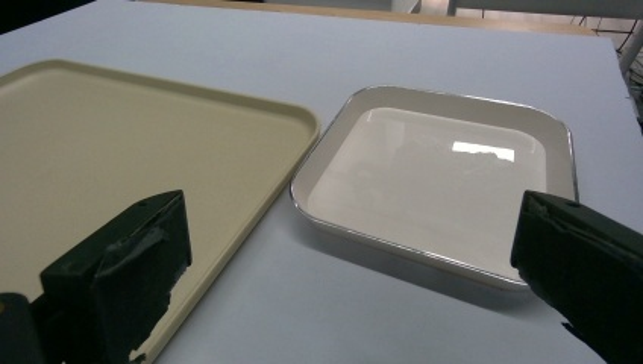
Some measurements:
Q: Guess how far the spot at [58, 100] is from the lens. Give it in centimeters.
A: It's 33.1 cm away.
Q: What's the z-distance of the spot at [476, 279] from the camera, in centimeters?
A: Estimated at 15.4 cm.
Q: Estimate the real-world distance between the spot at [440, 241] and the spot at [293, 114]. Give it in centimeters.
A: roughly 15.2 cm
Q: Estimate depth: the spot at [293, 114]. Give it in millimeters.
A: That's 268 mm.
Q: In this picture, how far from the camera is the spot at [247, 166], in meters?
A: The spot at [247, 166] sits about 0.236 m away.
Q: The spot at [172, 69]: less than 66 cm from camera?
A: Yes.
